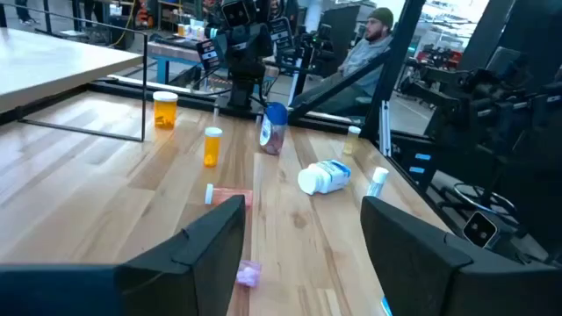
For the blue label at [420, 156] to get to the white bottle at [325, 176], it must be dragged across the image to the left.
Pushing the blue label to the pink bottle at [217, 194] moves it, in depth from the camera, closer
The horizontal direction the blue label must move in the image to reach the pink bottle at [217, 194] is left.
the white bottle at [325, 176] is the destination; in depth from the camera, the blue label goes closer
